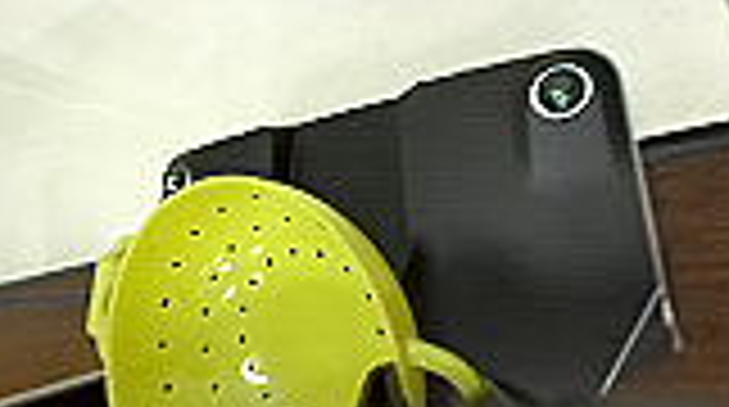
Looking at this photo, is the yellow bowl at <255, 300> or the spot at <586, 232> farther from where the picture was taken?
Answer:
The more distant is the spot at <586, 232>.
